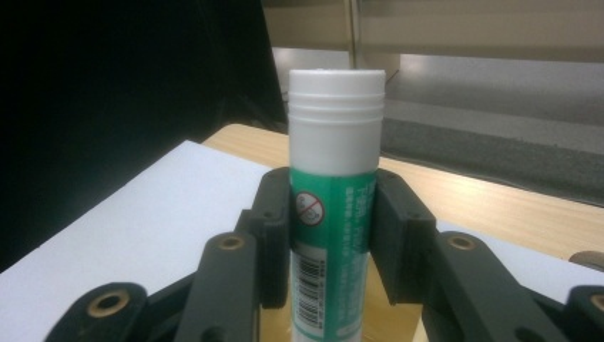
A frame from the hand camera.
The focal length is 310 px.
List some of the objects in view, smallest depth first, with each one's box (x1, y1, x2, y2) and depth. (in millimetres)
white paper sheet: [437, 221, 604, 304], 251 mm
white paper sheet: [0, 142, 268, 342], 372 mm

